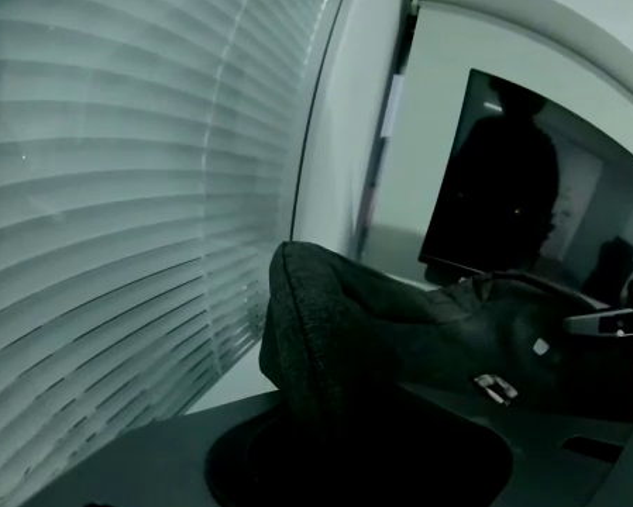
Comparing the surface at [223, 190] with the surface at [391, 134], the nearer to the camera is the surface at [223, 190].
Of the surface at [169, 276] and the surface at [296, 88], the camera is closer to the surface at [169, 276].
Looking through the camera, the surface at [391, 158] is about 65 cm away.
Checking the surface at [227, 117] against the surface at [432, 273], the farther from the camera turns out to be the surface at [432, 273].
